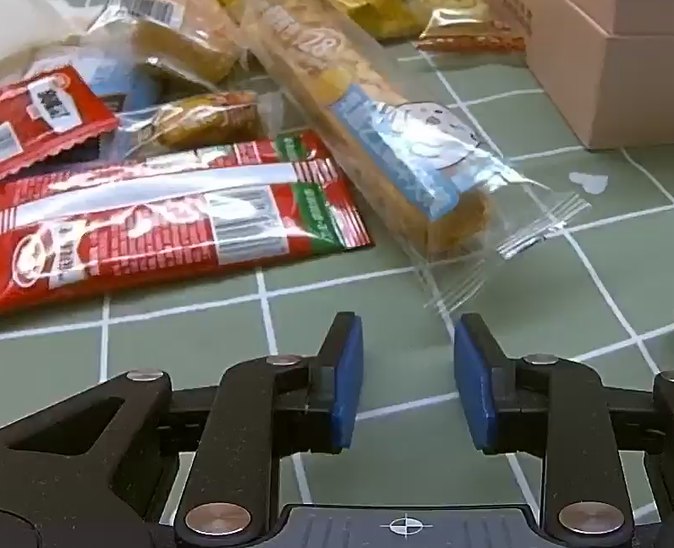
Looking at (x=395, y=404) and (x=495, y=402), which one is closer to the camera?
(x=495, y=402)

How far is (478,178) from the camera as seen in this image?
0.175 metres

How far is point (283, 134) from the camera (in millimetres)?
240

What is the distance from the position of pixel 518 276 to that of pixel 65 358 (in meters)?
0.139

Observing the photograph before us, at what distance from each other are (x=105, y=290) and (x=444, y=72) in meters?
0.189

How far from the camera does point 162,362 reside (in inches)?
6.82

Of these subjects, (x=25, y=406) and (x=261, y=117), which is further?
(x=261, y=117)

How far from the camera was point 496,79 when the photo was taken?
0.282 m

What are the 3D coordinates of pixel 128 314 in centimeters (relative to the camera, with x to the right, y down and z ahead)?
(-6.3, 1.3, 18.6)

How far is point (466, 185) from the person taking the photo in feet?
0.571

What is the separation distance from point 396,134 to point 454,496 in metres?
0.109

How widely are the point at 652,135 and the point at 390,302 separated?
5.39 inches

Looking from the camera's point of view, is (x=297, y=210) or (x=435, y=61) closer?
(x=297, y=210)

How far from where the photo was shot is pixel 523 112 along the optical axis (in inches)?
10.24

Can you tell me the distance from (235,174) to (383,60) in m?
0.072

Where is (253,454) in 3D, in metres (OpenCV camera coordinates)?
(-0.011, 0.023, 0.078)

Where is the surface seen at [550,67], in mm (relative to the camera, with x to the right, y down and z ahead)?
(94, -90, 258)

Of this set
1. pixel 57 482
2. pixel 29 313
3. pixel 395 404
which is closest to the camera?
pixel 57 482

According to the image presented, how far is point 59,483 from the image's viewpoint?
0.227 ft

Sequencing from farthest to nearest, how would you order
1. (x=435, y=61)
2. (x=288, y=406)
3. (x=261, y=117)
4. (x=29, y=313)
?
(x=435, y=61) > (x=261, y=117) > (x=29, y=313) > (x=288, y=406)

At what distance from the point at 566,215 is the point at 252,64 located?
16.4 cm

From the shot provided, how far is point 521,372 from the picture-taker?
10.2 centimetres

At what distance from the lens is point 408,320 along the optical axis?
0.179m
